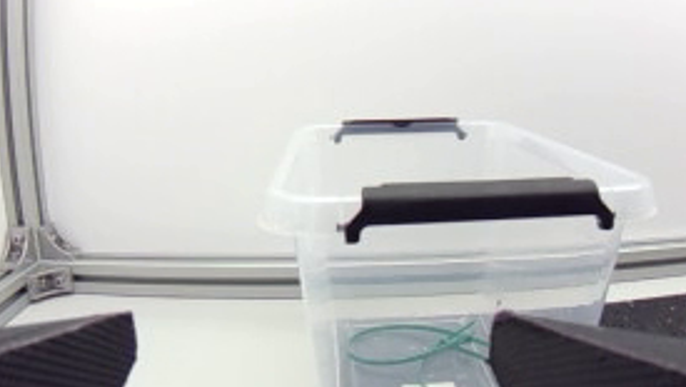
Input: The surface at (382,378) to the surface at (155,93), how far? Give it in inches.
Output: Around 17.9 in
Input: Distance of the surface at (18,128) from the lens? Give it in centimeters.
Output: Around 57.4 cm
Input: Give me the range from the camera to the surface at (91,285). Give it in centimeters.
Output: Around 60.6 cm
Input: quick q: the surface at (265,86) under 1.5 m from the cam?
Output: Yes
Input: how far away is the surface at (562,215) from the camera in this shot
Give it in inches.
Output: Around 9.1 in
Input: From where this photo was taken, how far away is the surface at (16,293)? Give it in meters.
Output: Around 0.555 m
